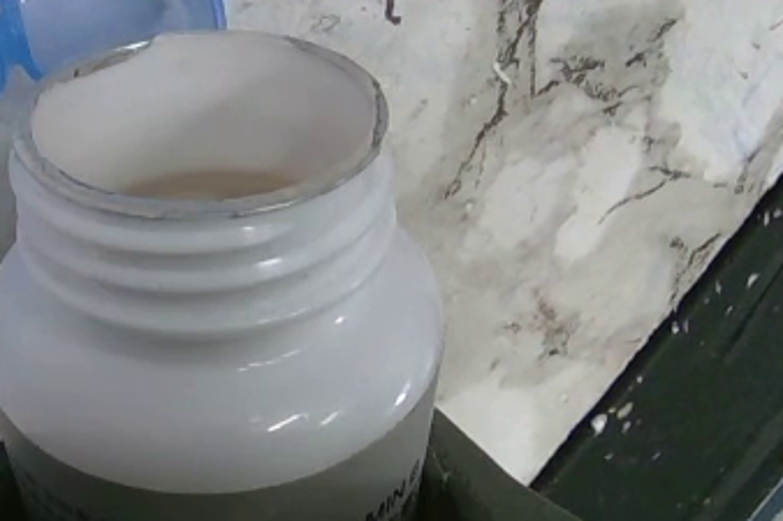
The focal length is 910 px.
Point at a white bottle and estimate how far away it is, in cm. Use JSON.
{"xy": [211, 313], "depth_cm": 7.9}
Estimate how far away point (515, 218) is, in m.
0.169
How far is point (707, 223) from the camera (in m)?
0.185
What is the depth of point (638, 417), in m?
0.197
